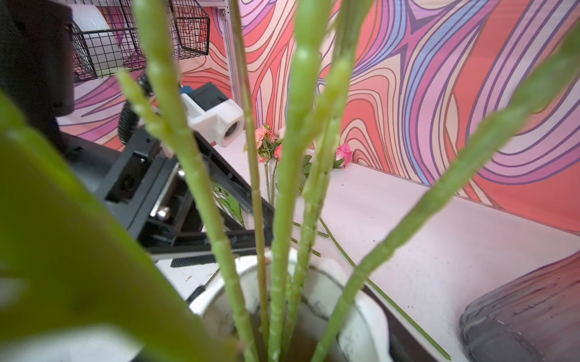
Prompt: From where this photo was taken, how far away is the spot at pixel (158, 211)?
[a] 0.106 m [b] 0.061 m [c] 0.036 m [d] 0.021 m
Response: [a] 0.106 m

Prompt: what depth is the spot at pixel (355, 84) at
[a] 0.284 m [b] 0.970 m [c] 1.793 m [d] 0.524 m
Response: [d] 0.524 m

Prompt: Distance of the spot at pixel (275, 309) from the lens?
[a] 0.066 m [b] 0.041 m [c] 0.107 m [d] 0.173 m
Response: [a] 0.066 m

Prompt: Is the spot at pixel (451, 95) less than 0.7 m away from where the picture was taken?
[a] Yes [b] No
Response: [a] Yes

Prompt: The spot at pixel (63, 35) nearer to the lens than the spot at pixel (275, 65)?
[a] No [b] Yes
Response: [b] Yes

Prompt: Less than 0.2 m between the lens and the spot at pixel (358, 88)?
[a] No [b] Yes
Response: [a] No

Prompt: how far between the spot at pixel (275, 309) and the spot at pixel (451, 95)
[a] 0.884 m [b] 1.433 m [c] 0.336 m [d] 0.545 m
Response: [d] 0.545 m

